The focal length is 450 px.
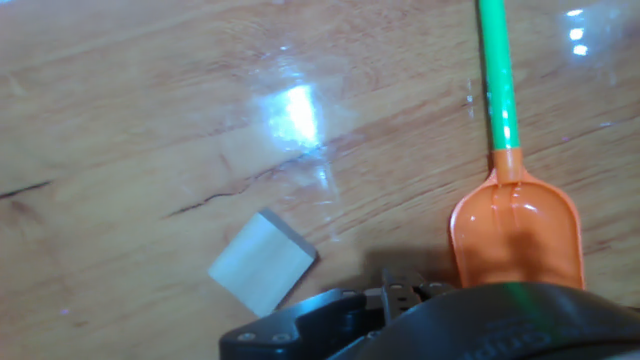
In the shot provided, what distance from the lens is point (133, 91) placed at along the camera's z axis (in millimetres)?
400

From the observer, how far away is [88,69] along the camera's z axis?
15.75 inches

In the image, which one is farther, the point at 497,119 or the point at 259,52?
the point at 259,52

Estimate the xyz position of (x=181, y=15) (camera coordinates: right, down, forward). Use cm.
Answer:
(-12.8, -14.7, 40.0)

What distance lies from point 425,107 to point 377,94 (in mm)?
44

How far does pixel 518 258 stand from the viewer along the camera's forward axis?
39.9 centimetres

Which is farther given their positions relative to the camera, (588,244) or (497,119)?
(588,244)

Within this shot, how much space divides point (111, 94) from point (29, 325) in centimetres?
21.6

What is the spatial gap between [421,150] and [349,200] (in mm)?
78

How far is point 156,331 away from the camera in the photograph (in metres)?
0.401

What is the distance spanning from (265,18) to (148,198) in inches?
7.46

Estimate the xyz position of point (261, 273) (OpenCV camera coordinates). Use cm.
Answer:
(-4.9, 6.9, 34.3)

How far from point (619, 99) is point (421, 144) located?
0.588 feet

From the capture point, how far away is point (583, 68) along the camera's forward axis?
40.1cm

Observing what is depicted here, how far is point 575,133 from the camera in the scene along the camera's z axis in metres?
0.402

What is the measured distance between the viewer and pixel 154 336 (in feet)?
1.316

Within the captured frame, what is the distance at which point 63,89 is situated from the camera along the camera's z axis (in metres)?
0.400

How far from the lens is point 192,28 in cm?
40.0

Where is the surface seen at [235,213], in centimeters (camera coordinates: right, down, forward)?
(-8.1, 2.8, 40.2)

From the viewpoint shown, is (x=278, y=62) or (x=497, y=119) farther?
(x=278, y=62)

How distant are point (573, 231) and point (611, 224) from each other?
0.189 feet
